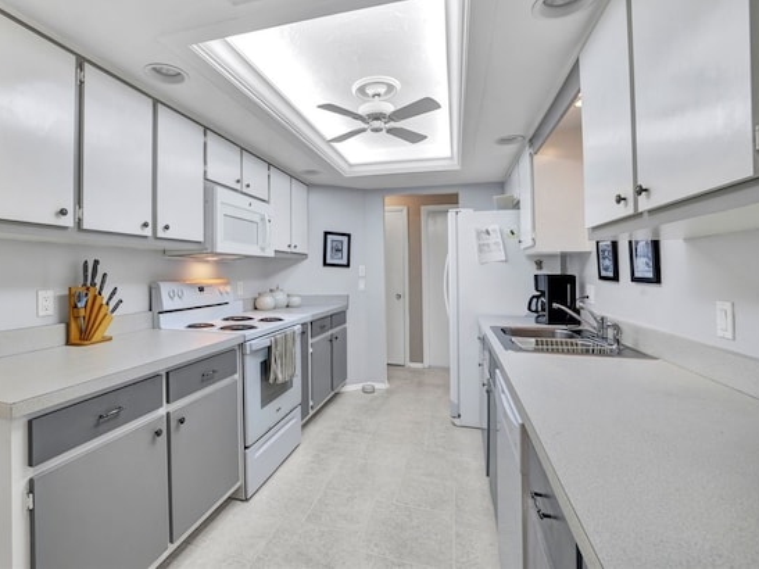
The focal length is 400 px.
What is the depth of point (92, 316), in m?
1.853
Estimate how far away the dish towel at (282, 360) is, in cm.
244.9
